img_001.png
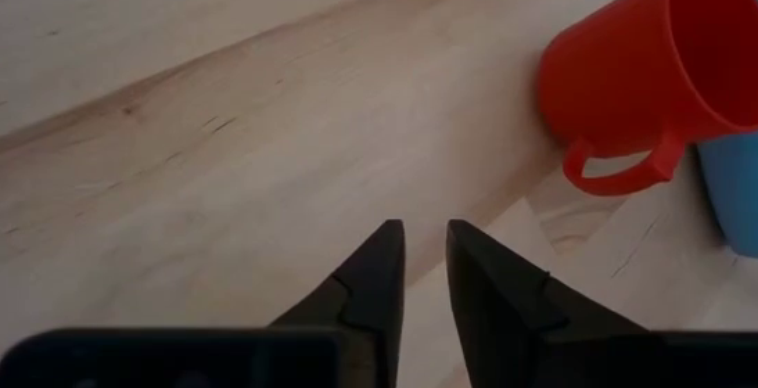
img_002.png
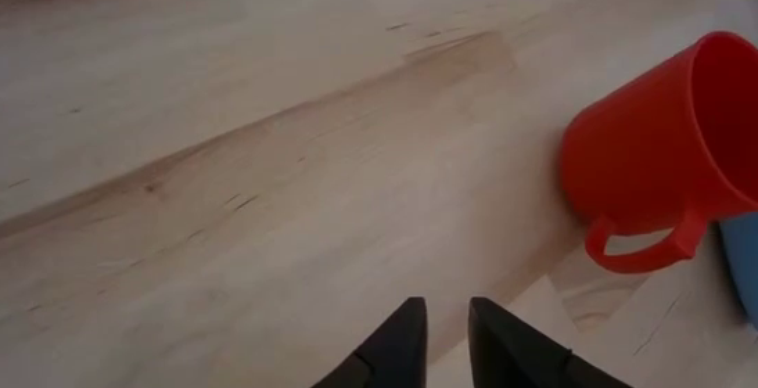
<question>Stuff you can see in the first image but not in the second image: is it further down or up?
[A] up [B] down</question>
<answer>[B] down</answer>
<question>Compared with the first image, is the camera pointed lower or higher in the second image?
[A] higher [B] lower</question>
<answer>[A] higher</answer>
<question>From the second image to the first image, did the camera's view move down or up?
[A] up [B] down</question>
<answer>[B] down</answer>
